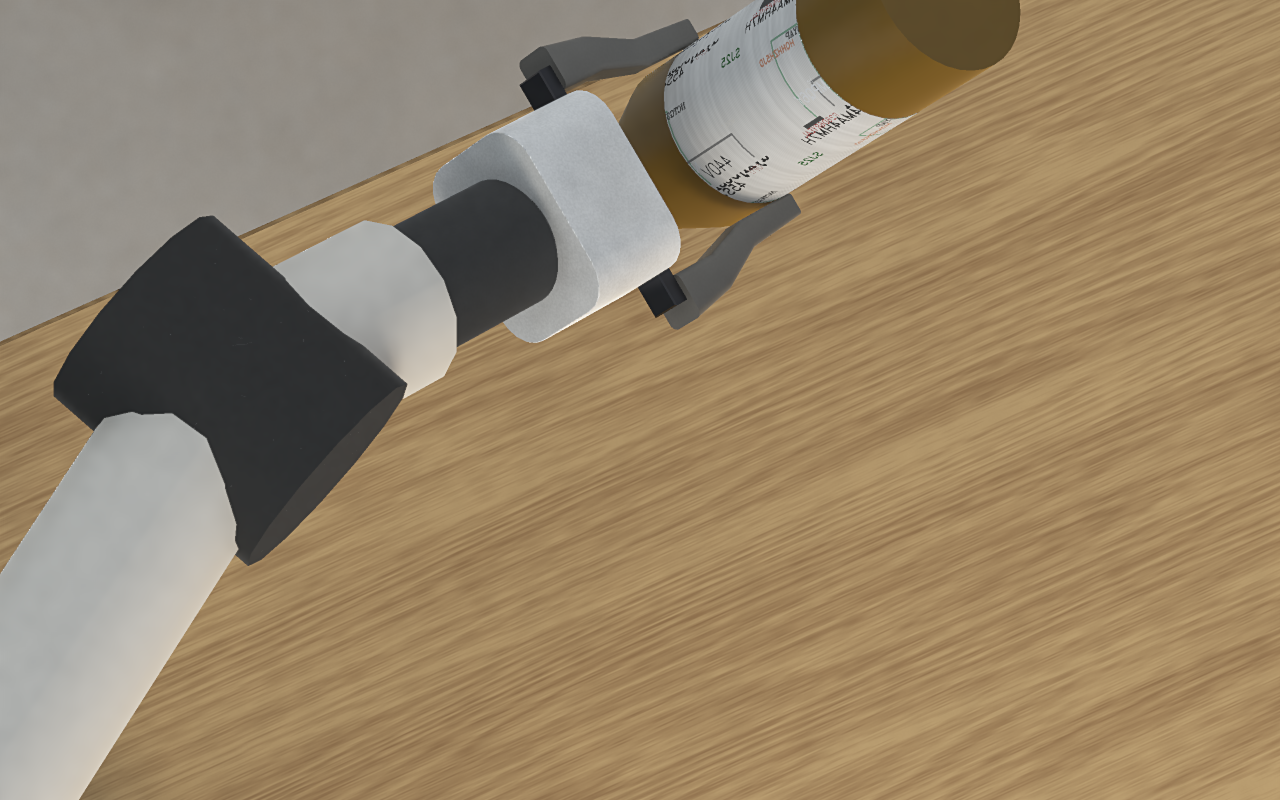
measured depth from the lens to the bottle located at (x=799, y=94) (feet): 4
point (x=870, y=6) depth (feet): 4
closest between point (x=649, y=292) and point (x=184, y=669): point (x=649, y=292)
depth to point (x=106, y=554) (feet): 4
